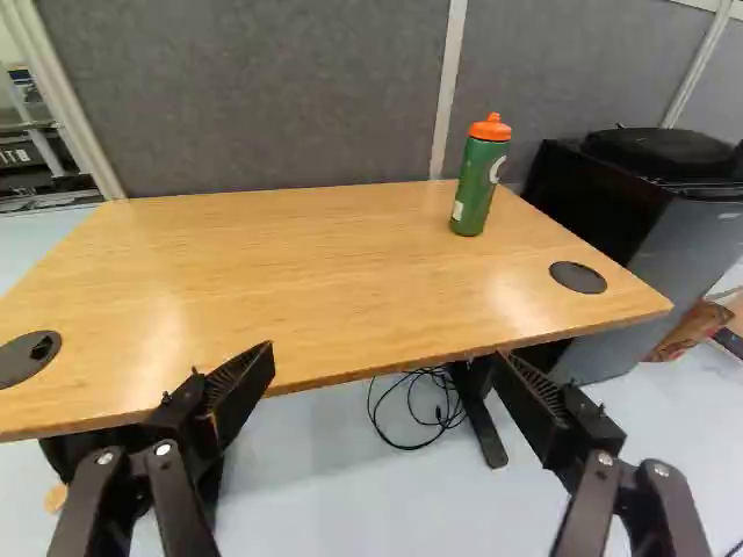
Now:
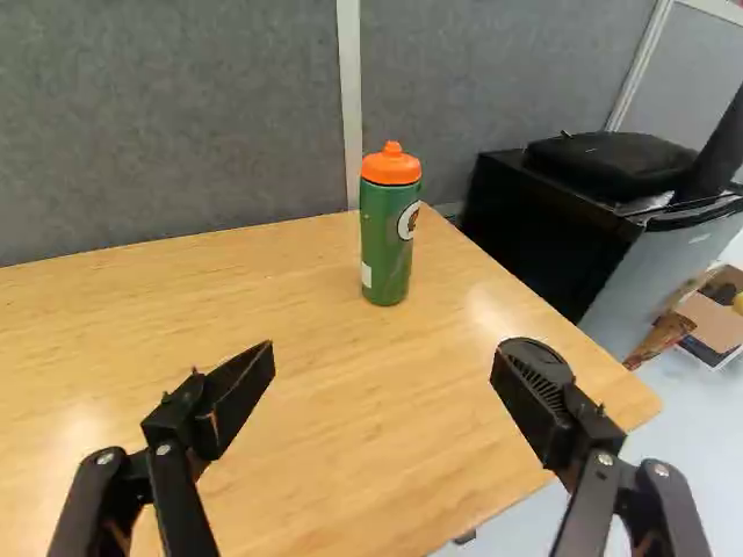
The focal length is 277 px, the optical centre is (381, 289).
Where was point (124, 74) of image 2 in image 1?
[302, 66]
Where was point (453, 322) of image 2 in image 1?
[518, 249]
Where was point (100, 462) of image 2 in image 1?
on the gripper
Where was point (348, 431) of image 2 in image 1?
[452, 289]
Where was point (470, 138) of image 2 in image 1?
[537, 127]
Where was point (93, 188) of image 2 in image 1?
[263, 145]
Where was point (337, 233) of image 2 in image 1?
[425, 193]
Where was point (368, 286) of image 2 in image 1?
[457, 219]
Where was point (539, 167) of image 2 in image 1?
[595, 152]
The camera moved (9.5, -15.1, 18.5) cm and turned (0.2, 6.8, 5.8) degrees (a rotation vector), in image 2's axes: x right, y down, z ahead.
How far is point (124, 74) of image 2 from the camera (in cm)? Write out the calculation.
In image 1: (302, 66)
Lens distortion: too large to triangulate
Depth ≈ 41.3 cm
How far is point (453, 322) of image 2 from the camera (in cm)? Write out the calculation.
In image 1: (518, 249)
Lens distortion: small
Without the rotation = (518, 249) rotated by (-0.2, -6.8, -5.8) degrees = (475, 241)
Shift in y = 241 - 322 = -81 px
Pixels from centre = 241 - 289 = -48 px
Depth = (focal length × move down - pixels from centre × move ahead) / shift = (277 × (-15.1) - (-48) × 18.5) / (-81) = (-4182.7 - (-888)) / (-81) = -3294.7 / (-81) = 40.7 cm
